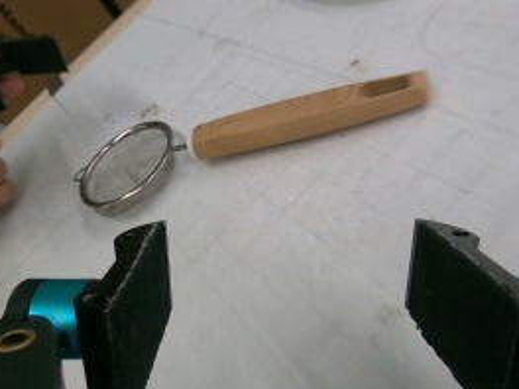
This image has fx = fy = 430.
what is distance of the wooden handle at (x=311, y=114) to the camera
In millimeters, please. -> 204 mm
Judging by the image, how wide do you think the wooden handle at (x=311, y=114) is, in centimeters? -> 2.0 cm
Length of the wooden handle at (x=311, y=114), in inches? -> 4.7 in
